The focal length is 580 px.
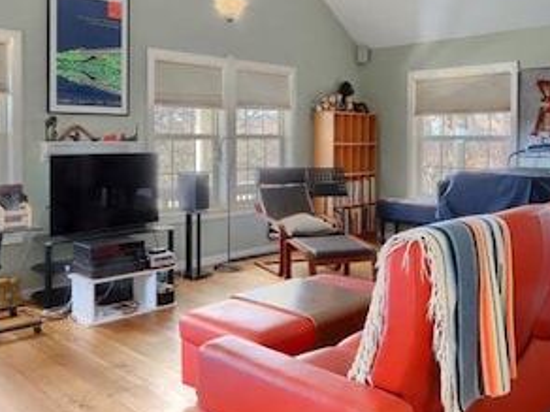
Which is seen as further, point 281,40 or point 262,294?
point 281,40

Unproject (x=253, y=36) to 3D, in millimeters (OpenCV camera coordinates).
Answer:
(-229, -1751, 5803)

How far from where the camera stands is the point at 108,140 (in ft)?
15.2

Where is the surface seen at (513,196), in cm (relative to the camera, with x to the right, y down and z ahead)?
(176, -8, 435)

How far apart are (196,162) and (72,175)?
1621mm

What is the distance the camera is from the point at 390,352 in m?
1.55

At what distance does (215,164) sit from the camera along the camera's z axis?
18.7 feet

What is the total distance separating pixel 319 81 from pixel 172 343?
396cm

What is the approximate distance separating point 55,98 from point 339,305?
284 cm

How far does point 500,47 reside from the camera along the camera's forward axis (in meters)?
6.04

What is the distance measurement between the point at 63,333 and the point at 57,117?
5.53 feet

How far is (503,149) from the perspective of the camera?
6.16 m

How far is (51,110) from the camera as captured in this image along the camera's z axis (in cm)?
435

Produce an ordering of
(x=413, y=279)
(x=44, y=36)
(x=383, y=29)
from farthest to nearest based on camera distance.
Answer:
(x=383, y=29) > (x=44, y=36) > (x=413, y=279)

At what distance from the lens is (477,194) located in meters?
4.51

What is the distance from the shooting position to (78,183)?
13.6ft

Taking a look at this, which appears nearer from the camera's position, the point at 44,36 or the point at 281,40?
the point at 44,36

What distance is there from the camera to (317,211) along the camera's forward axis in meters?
6.14

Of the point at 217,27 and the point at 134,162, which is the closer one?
the point at 134,162

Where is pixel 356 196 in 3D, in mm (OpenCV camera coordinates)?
(961, -130, 6892)

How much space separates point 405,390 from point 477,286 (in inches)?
13.2

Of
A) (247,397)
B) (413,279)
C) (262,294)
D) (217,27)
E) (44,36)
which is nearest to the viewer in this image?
(413,279)

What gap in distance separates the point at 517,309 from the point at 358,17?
17.5 ft
